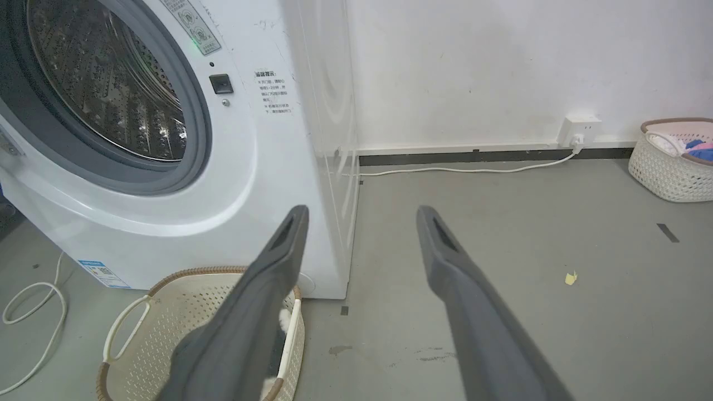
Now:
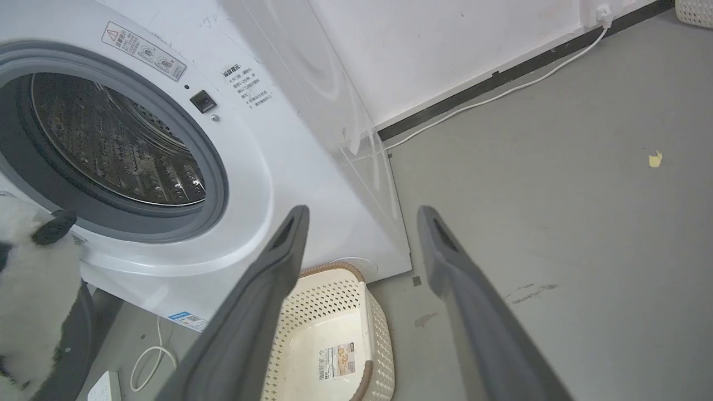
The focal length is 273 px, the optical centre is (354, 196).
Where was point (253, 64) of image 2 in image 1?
[288, 78]
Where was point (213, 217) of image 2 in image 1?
[177, 185]
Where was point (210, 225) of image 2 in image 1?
[170, 191]
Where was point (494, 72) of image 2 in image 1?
[475, 149]
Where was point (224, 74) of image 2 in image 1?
[256, 74]
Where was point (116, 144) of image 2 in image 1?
[95, 63]
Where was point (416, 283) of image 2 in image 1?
[344, 312]
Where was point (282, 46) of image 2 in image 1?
[316, 64]
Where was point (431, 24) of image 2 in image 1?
[443, 86]
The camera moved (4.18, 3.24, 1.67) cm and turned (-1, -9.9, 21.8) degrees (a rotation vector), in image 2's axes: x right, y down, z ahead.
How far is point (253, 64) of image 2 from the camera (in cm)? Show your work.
Same point in image 1: (288, 78)
Lens distortion: small
Corrected for the turn = (288, 78) rotated by (1, 9.9, -21.8) degrees = (297, 100)
Parallax in x = 297 - 253 = 44 px
Pixels from centre = 297 - 354 = -57 px
Depth = (focal length · move right - pixels from centre · move ahead) / parallax = (273 · 4.18 - (-57) · 1.67) / 44 = (1141.14 - (-95.19)) / 44 = 1236.33 / 44 = 28.1 cm
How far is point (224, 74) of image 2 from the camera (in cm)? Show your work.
Same point in image 1: (256, 74)
Lens distortion: small
Corrected for the turn = (256, 74) rotated by (1, 9.9, -21.8) degrees = (269, 110)
Parallax in x = 269 - 224 = 45 px
Pixels from centre = 269 - 354 = -85 px
Depth = (focal length · move right - pixels from centre · move ahead) / parallax = (273 · 4.18 - (-85) · 1.67) / 45 = (1141.14 - (-141.95)) / 45 = 1283.09 / 45 = 28.5 cm
